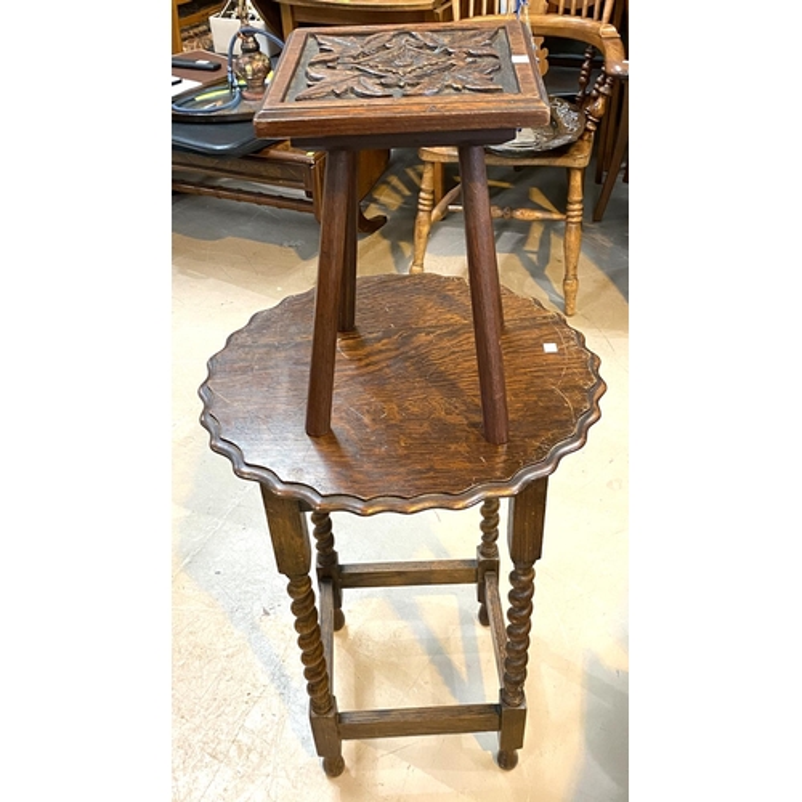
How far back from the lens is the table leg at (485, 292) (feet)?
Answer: 4.7 ft
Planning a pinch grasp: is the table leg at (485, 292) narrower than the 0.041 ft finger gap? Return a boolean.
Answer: false
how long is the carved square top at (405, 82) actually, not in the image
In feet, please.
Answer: 1.0 ft
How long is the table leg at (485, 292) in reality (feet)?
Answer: 1.2 ft
